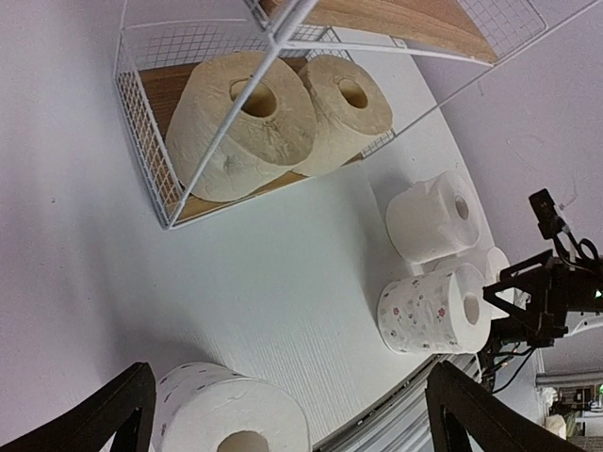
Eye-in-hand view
what's the real distance the spot at pixel (247, 257) to the spot at pixel (376, 360)
A) 102mm B) 48mm C) 215mm
Answer:
C
How far does the camera sit from the spot at pixel (247, 257)?
A) 478mm B) 336mm
Answer:
B
Estimate how far from the lens the spot at pixel (369, 399) is.
A) 225mm B) 356mm
Answer:
B
